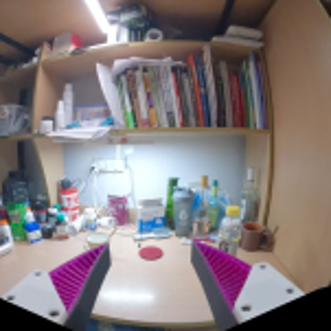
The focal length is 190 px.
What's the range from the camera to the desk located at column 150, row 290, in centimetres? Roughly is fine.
around 47 centimetres

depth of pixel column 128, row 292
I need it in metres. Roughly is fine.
around 0.46 metres

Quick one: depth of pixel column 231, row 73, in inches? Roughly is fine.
around 29 inches

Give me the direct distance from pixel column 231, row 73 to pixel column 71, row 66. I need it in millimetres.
around 743 millimetres

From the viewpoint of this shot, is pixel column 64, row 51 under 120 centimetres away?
yes

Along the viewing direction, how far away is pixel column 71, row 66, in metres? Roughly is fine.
around 0.75 metres

